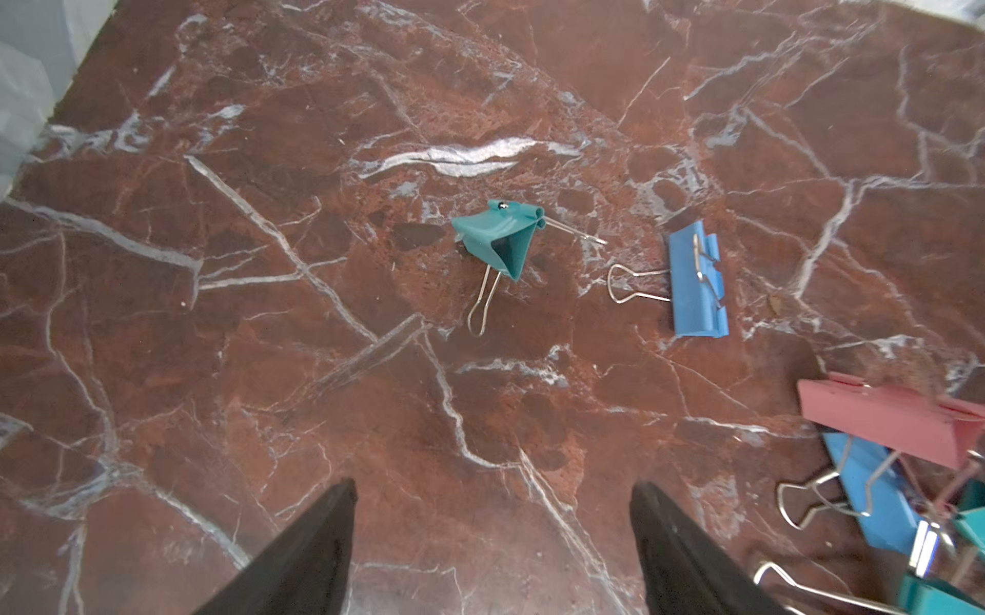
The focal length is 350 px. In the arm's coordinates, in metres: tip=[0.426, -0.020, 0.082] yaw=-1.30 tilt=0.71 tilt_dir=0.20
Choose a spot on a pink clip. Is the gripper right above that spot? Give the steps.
Pink clip: at (887, 415)
Going straight down, the gripper lands at: (481, 456)
Offset right in the image ≈ 0.167 m
Offset up in the image ≈ 0.018 m
Image right, in the arm's axes = (cos(yaw), sin(yaw)) = (cos(-1.30), sin(-1.30)) = (0.267, -0.964)
Image up, in the arm's axes = (-sin(yaw), cos(yaw)) = (0.964, 0.267)
Move = offset right * image right + offset up * image up = 0.167 * (0.267, -0.964) + 0.018 * (0.964, 0.267) = (0.062, -0.156) m
New position = tip + move = (0.426, -0.020) + (0.062, -0.156) = (0.488, -0.176) m
Length of the move = sqrt(0.062^2 + (-0.156)^2) = 0.168 m
Lined up (within 0.02 m)? 0.168 >= 0.02, so no
